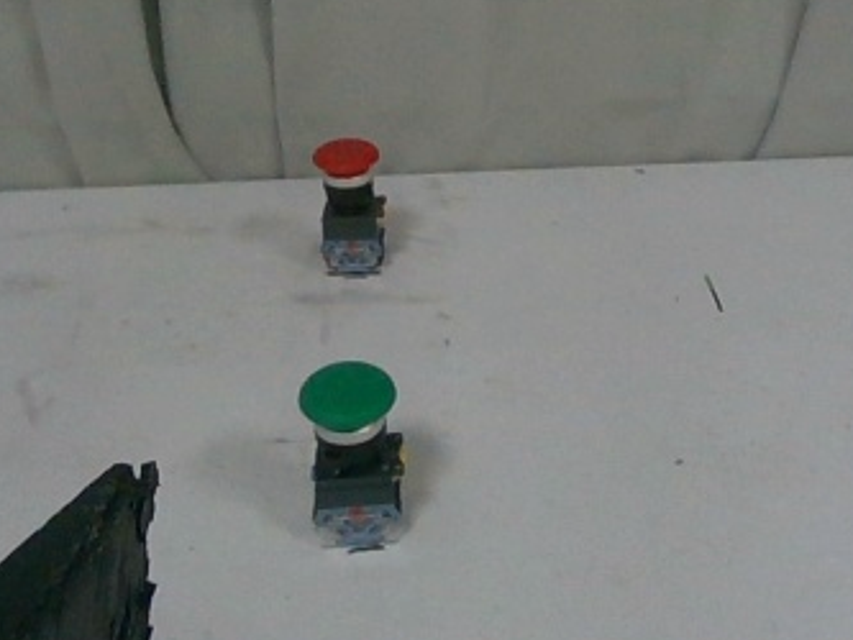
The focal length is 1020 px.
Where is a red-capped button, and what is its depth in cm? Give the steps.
Pixel: (347, 157)
Edges: (313, 158), (377, 158)
Apparent span = 377 - 313 = 64 px
True span ~ 3.6 cm
Distance from the camera = focal length * true span / apparent span = 1020 * 3.6 / 64 = 57.4 cm
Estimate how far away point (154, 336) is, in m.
0.56
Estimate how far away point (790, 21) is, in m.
0.65
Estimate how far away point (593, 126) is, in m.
0.69
